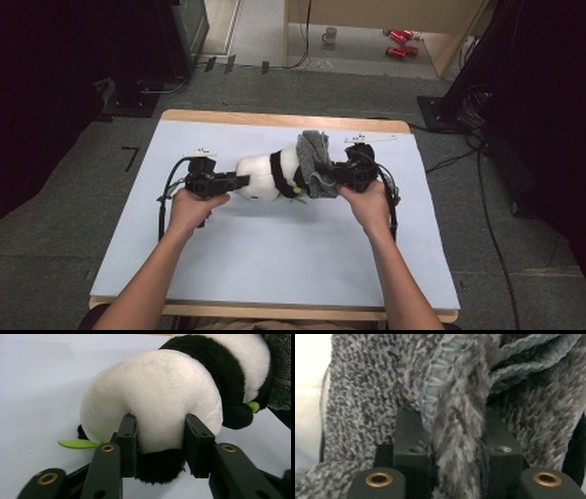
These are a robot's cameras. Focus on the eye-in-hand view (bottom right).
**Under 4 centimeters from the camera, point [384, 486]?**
no

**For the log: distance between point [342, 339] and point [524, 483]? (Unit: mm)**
About 85 millimeters apart.

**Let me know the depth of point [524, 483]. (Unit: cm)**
It's about 7 centimeters away.

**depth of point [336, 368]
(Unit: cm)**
Close to 13 centimeters.

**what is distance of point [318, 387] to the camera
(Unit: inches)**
Looks like 8 inches.

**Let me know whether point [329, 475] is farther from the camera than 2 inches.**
yes

